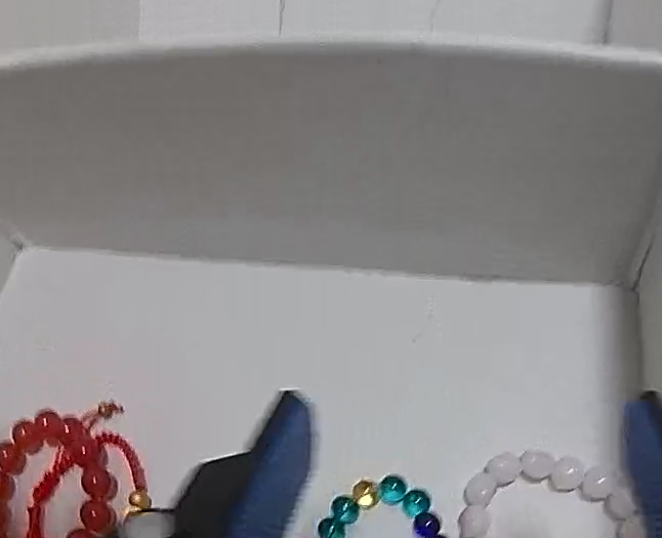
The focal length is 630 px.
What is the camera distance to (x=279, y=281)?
294 mm

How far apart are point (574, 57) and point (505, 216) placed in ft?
0.253

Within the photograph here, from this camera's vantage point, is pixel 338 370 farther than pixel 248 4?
No

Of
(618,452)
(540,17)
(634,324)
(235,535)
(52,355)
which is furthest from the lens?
(540,17)

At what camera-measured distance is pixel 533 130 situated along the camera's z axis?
20.4cm

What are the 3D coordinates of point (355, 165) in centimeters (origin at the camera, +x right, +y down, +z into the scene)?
(0.9, -3.9, 23.7)

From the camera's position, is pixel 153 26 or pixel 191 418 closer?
pixel 191 418

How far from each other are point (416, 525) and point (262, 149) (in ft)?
0.492

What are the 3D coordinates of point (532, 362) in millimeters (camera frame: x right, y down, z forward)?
(81, 39, 246)

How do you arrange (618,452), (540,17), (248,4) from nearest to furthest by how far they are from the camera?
1. (618,452)
2. (540,17)
3. (248,4)

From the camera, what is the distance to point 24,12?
0.316m

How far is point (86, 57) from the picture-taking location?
221mm

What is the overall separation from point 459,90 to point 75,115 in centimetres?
15.9

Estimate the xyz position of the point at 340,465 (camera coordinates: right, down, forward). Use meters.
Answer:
(0.002, 0.075, 0.236)

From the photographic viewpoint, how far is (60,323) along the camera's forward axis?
30.2 cm

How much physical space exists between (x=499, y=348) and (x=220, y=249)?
0.137m

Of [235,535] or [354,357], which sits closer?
[235,535]

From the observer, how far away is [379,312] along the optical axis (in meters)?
0.275

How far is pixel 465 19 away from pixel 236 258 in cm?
22.6

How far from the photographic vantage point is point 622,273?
25.1 centimetres

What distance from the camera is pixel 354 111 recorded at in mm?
216

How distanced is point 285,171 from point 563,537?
0.174m

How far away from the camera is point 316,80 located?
0.209 meters
